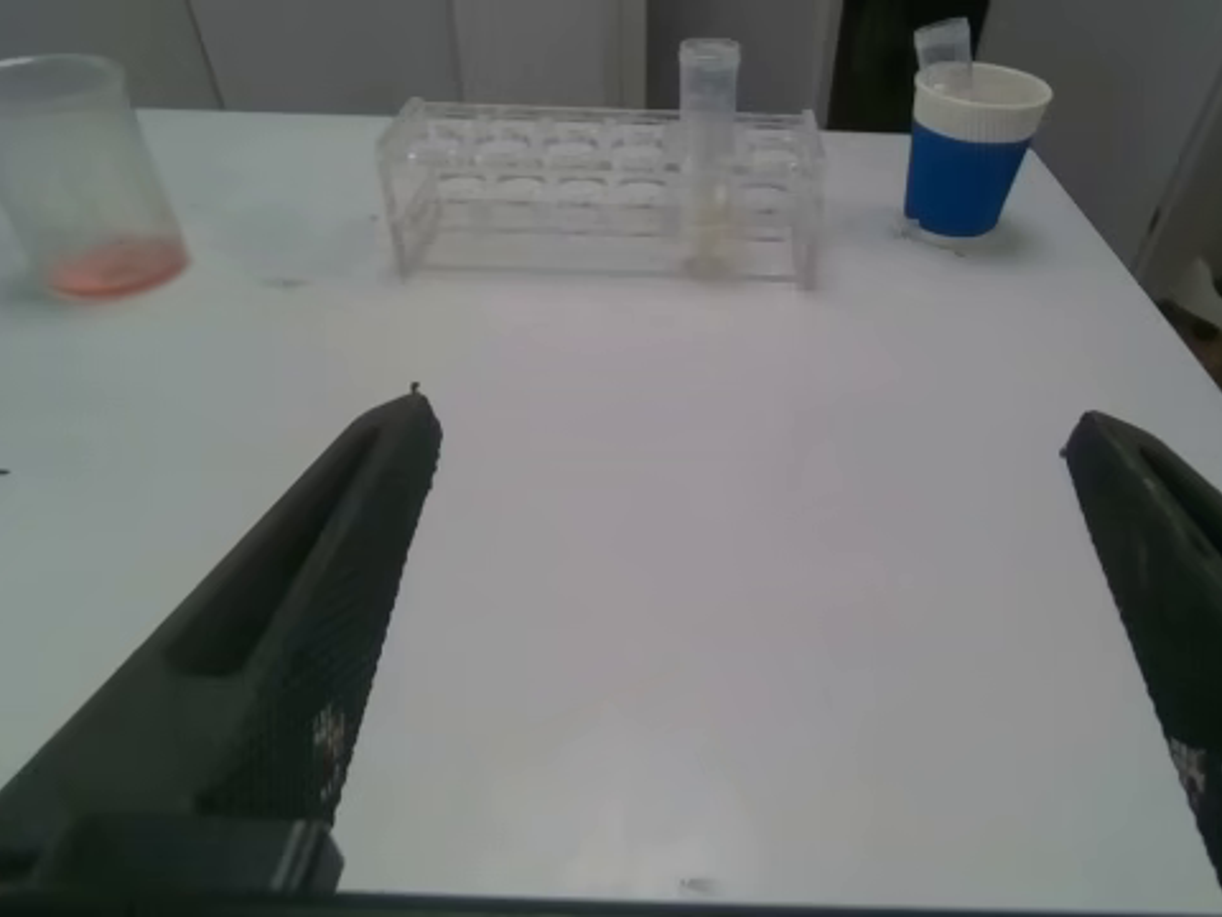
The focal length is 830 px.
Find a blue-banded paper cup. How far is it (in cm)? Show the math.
Pixel: (976, 126)
Edges: (968, 235), (986, 66)
Size in the image = √((986 − 968)² + (235 − 66)²) = 170 px
Physical size ≈ 10.3 cm
Depth = focal length × physical size ÷ size in the image = 830 × 10.3 ÷ 170 = 50.3 cm
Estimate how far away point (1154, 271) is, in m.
1.637
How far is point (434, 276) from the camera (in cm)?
47.2
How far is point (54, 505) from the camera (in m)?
0.334
